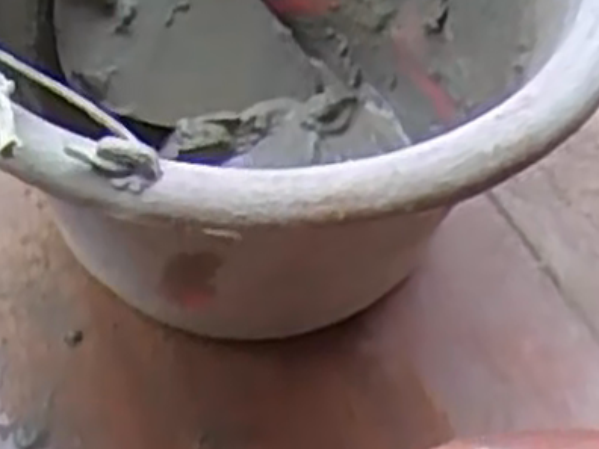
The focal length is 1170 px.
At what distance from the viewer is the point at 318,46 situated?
539 millimetres

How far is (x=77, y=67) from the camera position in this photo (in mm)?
475

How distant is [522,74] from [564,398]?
12.8 cm

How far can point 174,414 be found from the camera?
1.480 ft

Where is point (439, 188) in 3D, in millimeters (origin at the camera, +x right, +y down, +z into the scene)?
(38, -10, 329)

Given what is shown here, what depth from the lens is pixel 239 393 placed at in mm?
455

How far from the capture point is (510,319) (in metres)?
0.485

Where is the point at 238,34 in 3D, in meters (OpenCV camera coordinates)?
(-0.027, -0.083, 0.510)

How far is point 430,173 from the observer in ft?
1.079

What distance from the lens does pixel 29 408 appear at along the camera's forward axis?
44.7 cm

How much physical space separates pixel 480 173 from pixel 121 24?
203mm

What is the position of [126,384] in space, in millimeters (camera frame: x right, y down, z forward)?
(-68, 62, 457)

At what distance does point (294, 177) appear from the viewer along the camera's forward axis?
1.063ft

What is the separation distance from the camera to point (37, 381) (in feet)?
1.491
